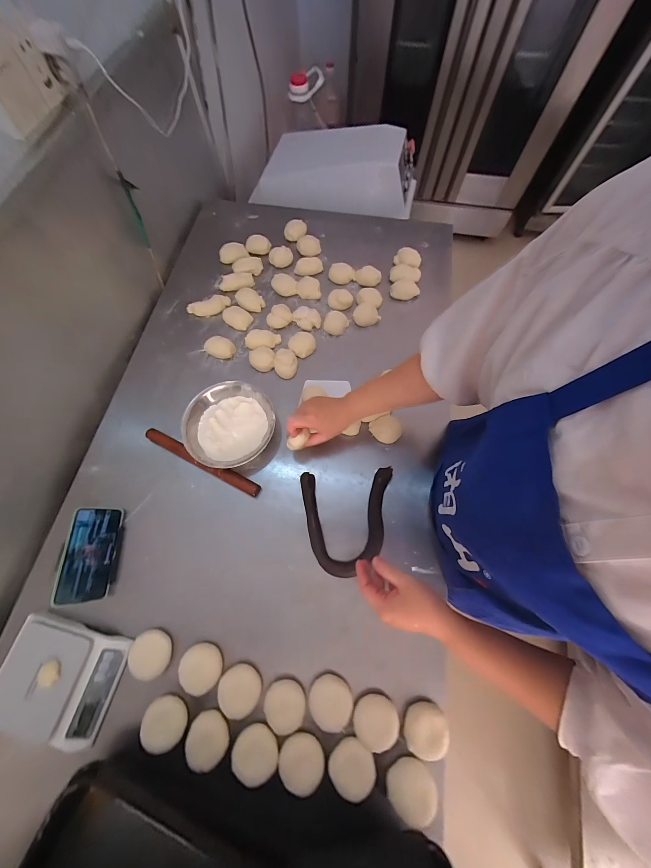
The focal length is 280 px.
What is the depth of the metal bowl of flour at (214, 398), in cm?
60.6
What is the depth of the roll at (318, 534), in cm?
55.8
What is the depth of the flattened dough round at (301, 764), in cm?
43.8
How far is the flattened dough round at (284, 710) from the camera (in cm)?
46.3
